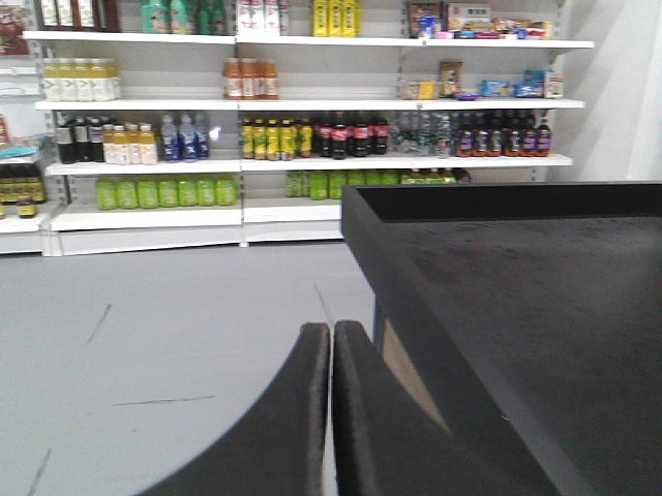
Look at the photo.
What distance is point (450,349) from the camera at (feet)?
1.7ft
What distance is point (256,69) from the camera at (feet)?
8.4ft
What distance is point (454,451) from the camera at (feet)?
0.2ft
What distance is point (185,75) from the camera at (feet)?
8.8ft
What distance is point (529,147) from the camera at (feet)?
9.1ft
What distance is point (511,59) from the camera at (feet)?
9.5ft
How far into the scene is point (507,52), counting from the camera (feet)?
9.4ft
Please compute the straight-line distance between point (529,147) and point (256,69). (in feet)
4.9ft
